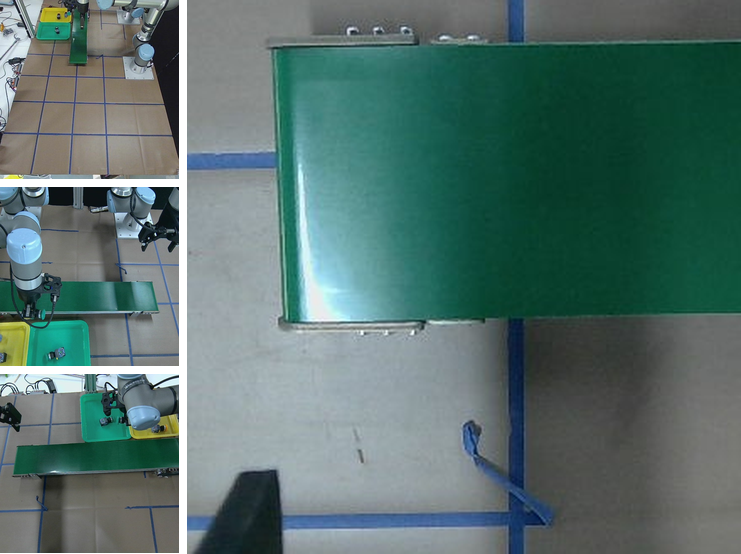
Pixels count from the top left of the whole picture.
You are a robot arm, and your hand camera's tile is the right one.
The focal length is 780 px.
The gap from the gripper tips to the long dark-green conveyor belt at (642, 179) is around 28.0 cm.
